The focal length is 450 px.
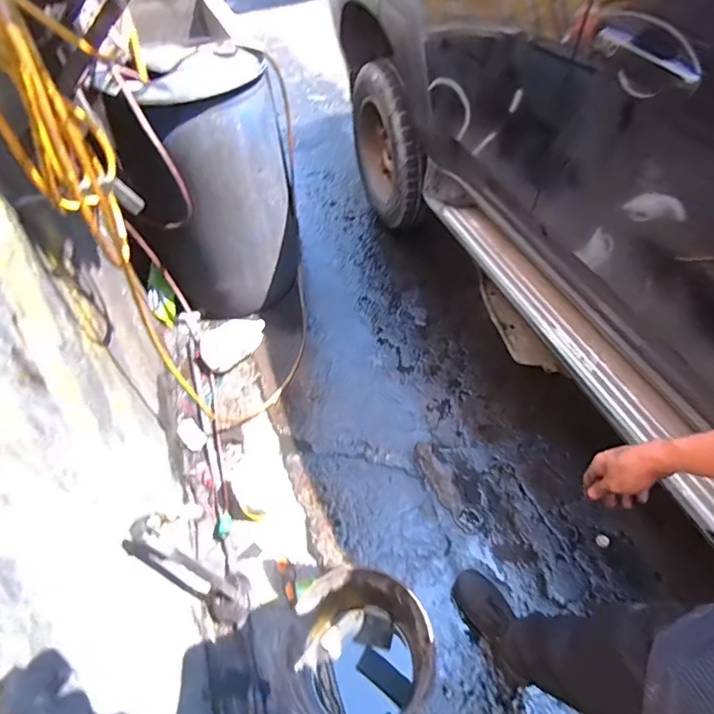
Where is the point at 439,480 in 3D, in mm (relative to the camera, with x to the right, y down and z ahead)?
(259, 389, 1423)

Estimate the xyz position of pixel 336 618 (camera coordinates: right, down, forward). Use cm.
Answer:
(-5.4, 67.7, 117.6)

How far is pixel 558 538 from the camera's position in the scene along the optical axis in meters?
1.33

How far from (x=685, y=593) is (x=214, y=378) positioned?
1.60 meters

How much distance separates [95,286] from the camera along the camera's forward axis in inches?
48.20

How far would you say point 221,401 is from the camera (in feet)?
5.45

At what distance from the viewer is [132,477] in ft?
3.54

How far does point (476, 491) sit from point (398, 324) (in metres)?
0.72

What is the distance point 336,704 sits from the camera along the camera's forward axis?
1065 mm

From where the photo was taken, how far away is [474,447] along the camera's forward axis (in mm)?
1496

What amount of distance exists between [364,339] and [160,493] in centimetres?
91.1

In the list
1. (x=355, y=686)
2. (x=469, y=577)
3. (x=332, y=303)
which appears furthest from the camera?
(x=332, y=303)

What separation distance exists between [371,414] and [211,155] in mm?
994

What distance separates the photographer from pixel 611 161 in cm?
95.9

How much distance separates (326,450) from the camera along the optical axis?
1515mm

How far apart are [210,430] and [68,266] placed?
68.8cm

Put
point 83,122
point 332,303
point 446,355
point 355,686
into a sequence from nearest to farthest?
point 83,122, point 355,686, point 446,355, point 332,303

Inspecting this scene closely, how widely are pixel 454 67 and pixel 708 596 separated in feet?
5.24

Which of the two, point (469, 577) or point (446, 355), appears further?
point (446, 355)

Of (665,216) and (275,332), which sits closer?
(665,216)

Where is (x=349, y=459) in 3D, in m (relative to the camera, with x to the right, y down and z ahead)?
(-0.024, 0.339, 1.496)

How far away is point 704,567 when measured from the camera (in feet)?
4.00

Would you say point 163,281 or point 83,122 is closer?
point 83,122
